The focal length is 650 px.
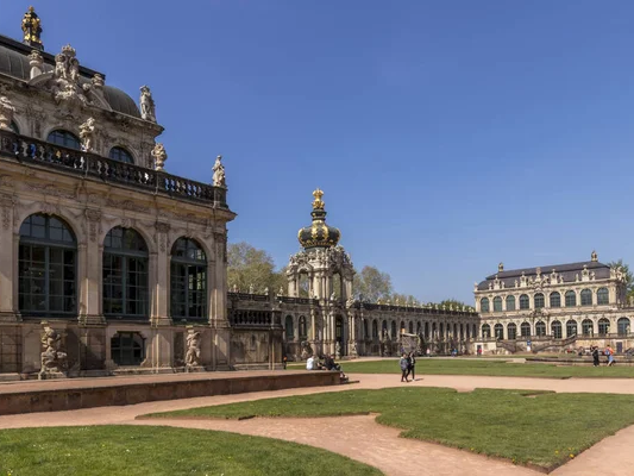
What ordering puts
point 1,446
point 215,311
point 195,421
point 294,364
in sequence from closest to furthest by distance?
point 1,446, point 195,421, point 215,311, point 294,364

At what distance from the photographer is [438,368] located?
49.8 meters

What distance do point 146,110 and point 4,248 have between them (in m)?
14.7

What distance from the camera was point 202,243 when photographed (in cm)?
3134

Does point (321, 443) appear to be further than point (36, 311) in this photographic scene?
No

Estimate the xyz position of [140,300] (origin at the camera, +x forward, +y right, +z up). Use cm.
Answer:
(2853, -772, -274)

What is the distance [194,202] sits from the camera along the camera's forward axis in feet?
101

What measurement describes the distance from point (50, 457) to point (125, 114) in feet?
82.7

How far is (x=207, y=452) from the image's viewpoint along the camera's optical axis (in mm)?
12534

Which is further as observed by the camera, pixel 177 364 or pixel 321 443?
pixel 177 364

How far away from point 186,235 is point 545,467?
2141cm

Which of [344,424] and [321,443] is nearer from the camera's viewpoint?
[321,443]

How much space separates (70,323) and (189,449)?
14.1 metres

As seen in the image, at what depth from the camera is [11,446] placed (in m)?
12.6

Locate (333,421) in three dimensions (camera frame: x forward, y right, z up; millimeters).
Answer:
(18318, 466, -5160)

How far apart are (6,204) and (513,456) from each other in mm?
19336

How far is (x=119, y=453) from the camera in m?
12.2

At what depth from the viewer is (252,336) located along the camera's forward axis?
32844mm

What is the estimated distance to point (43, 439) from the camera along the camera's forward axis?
13.4 meters

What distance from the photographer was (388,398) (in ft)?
79.7

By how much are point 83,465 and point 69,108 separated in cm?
2421

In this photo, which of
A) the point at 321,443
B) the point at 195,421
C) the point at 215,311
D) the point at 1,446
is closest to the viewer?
the point at 1,446

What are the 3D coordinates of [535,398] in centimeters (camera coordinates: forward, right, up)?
(2429, 812, -594)
